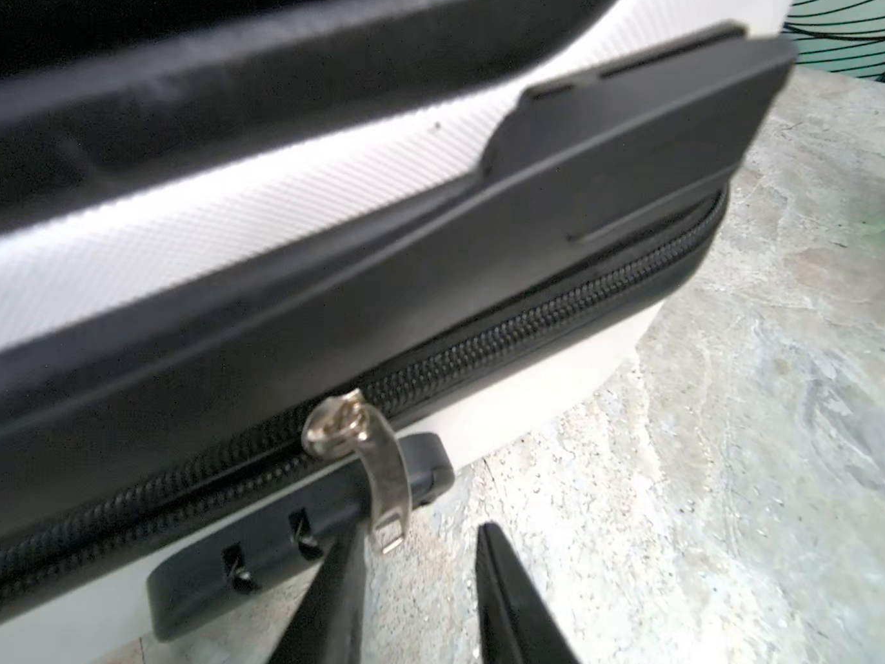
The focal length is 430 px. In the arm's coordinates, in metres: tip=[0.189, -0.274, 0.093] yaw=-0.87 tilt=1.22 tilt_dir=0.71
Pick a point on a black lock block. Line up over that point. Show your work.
Black lock block: pixel (304, 536)
Where the gripper would land: (428, 604)
Gap right in the image ≈ -0.026 m
Gap up in the image ≈ 0.000 m
Image right, in the arm's axes = (cos(yaw), sin(yaw)) = (cos(-0.87), sin(-0.87)) = (0.645, -0.764)
Image up, in the arm's axes = (-sin(yaw), cos(yaw)) = (0.764, 0.645)
Move = gap right * image right + gap up * image up = -0.026 * (0.645, -0.764) + 0.000 * (0.764, 0.645) = (-0.017, 0.020) m
Goal = tip + move = (0.189, -0.274) + (-0.017, 0.020) = (0.172, -0.254) m
Length of the move = sqrt((-0.017)^2 + 0.020^2) = 0.026 m
Already lined up (within 0.02 m)? 0.026 >= 0.02, so no
